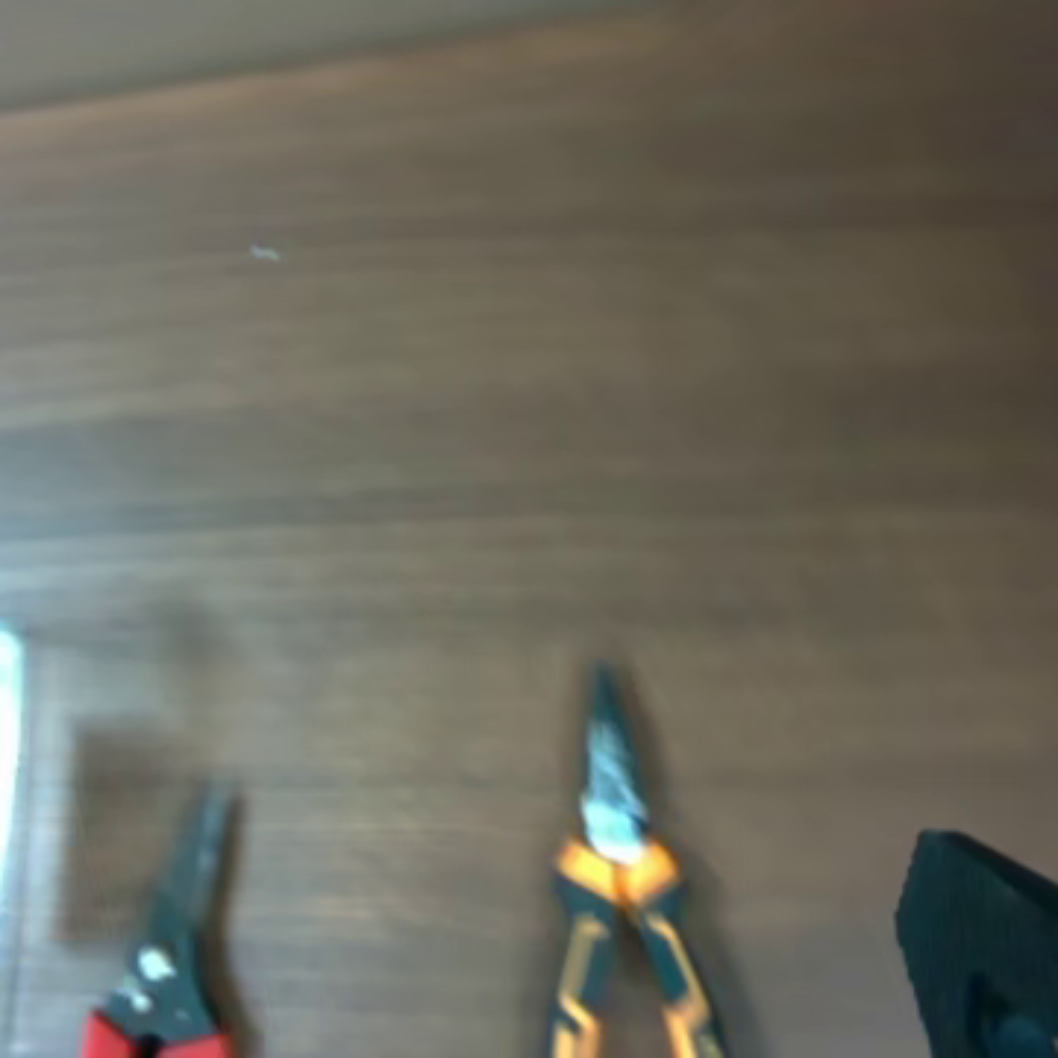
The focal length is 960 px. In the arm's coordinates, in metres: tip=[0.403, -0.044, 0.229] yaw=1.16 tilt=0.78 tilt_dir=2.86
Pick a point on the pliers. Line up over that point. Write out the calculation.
Pliers: at (618, 877)
Spot straight below the gripper: (539, 871)
Offset right in the image ≈ 0.026 m
Offset up in the image ≈ -0.002 m
Image right, in the arm's axes = (cos(yaw), sin(yaw)) = (cos(1.16), sin(1.16)) = (0.399, 0.917)
Image up, in the arm's axes = (-sin(yaw), cos(yaw)) = (-0.917, 0.399)
Move = offset right * image right + offset up * image up = 0.026 * (0.399, 0.917) + (-0.002) * (-0.917, 0.399) = (0.012, 0.023) m
Target = tip + move = (0.403, -0.044) + (0.012, 0.023) = (0.415, -0.021) m
Distance to move = sqrt(0.012^2 + 0.023^2) = 0.026 m
Lined up already (within 0.02 m)? 0.026 >= 0.02, so no
